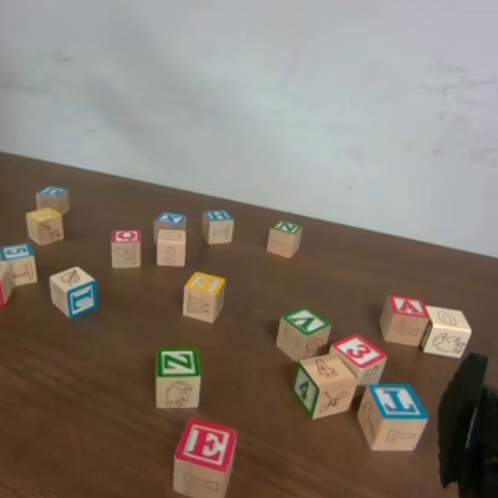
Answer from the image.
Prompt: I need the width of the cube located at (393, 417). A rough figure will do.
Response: Approximately 4 cm.

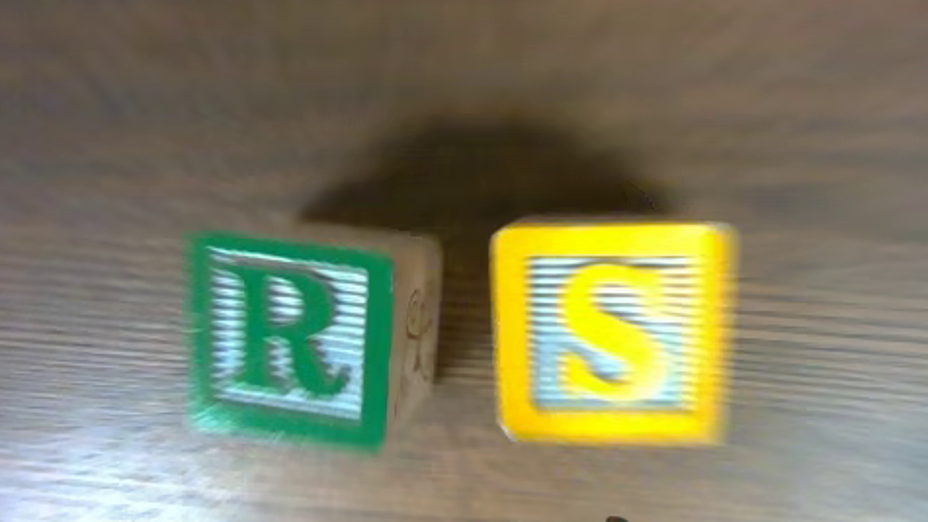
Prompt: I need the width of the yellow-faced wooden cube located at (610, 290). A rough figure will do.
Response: Approximately 3 cm.

